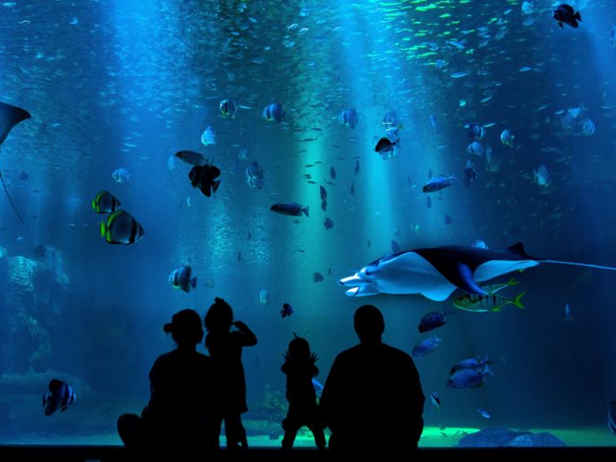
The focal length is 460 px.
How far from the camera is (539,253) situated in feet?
86.3

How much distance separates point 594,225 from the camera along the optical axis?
22.6 metres

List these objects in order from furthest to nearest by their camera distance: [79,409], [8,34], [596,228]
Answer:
[596,228]
[79,409]
[8,34]

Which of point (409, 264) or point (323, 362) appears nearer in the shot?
point (409, 264)

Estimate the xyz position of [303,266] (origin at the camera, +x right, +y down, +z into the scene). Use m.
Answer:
(-0.54, 3.07, 39.85)

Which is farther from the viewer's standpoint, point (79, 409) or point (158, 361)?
point (79, 409)

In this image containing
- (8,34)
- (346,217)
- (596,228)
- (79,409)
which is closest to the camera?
(8,34)

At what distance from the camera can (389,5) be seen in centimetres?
1108

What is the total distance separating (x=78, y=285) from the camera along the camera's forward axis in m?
27.3

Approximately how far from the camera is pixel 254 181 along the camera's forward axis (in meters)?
10.3

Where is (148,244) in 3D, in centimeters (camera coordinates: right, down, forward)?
(-1162, 95, 3248)

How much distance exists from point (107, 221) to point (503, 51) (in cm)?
1173

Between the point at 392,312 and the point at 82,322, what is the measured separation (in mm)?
31518

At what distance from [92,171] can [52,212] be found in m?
7.48

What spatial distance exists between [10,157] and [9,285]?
25.0 feet

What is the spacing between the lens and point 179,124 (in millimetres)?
16494

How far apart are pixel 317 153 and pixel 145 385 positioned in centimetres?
2603

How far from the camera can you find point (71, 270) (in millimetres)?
27552

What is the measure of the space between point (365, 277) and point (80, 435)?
18355 mm

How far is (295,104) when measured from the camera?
587 inches

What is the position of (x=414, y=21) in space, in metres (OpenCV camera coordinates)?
(2.53, -5.07, 11.56)

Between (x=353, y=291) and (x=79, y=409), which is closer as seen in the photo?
(x=353, y=291)

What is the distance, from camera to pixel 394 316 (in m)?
52.9
